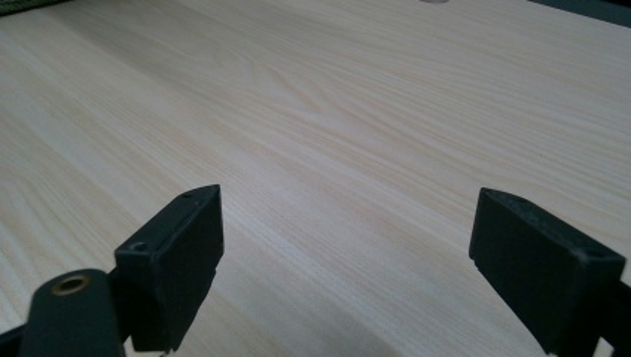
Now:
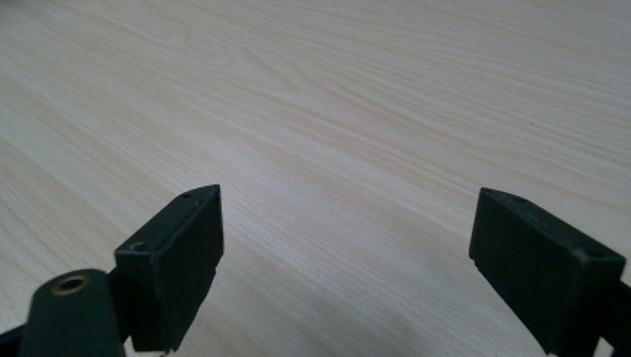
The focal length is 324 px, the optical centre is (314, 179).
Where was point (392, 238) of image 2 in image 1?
[408, 257]
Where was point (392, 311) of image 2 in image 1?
[407, 326]
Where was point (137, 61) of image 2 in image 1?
[169, 75]
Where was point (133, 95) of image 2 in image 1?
[164, 108]
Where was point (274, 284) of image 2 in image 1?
[297, 295]
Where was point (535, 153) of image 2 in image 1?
[543, 183]
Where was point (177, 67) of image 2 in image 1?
[207, 83]
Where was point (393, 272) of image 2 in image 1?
[409, 289]
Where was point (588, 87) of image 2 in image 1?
[594, 122]
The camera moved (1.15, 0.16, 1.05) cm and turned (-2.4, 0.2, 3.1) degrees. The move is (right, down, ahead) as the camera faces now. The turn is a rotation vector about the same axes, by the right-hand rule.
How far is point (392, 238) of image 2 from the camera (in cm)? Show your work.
Match in image 1: (408, 257)
Lens distortion: small
With the camera's turn undone = (408, 257) rotated by (2.4, -0.2, -3.1) degrees = (410, 238)
Disparity in x = 410 - 392 = 18 px
Pixels from centre = 410 - 314 = 96 px
Depth = (focal length × move right - pixels from centre × move ahead) / disparity = (324 × 1.15 - 96 × 1.05) / 18 = (372.6 - 100.8) / 18 = 271.8 / 18 = 15.1 cm
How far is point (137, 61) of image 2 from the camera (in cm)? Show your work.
Match in image 1: (169, 75)
Lens distortion: small
With the camera's turn undone = (169, 75) rotated by (2.4, -0.2, -3.1) degrees = (160, 68)
Disparity in x = 160 - 137 = 23 px
Pixels from centre = 160 - 314 = -154 px
Depth = (focal length × move right - pixels from centre × move ahead) / disparity = (324 × 1.15 - (-154) × 1.05) / 23 = (372.6 - (-161.7)) / 23 = 534.3 / 23 = 23.2 cm
